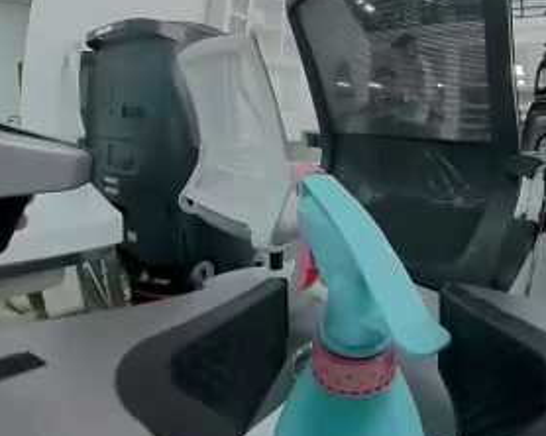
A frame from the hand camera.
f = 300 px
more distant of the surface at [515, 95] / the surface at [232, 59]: surface at [232, 59]
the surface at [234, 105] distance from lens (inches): 30.6
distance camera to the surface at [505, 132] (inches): 13.2
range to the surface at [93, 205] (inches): 26.4
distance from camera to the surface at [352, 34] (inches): 17.8
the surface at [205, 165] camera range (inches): 40.8
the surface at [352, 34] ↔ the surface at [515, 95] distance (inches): 12.1
